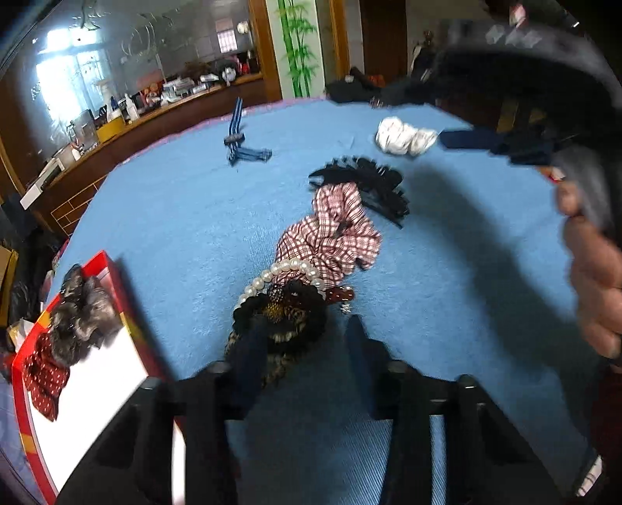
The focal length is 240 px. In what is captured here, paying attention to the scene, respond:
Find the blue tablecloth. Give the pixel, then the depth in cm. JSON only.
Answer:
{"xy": [175, 218], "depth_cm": 26.4}

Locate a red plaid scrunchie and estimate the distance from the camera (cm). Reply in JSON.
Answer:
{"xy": [331, 237], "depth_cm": 17.4}

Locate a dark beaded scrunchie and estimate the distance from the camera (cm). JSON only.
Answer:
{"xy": [288, 311], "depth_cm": 14.8}

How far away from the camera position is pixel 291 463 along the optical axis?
10.4cm

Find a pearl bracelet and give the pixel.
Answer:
(280, 270)

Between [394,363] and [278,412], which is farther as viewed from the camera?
[278,412]

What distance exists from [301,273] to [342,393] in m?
0.086

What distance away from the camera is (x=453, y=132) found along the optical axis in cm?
14.8

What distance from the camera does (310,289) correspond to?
0.150m

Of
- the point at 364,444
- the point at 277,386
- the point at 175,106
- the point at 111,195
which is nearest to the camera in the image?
the point at 364,444

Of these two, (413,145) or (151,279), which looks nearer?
(151,279)

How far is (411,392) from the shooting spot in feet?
0.206

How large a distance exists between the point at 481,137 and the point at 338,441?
0.233 meters

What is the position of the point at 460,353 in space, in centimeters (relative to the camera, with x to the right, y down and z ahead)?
(10.5, 6.5, 13.3)

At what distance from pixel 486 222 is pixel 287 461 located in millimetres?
280

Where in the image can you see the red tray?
[97, 373]

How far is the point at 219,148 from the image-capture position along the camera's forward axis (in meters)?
0.385

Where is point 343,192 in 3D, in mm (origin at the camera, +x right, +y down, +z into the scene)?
(26, -51, 173)

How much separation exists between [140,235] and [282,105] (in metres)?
0.475

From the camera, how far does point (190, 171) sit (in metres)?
0.342

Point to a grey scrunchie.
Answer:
(86,315)

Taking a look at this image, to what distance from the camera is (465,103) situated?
6.006 ft

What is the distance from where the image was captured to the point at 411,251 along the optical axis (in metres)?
0.193
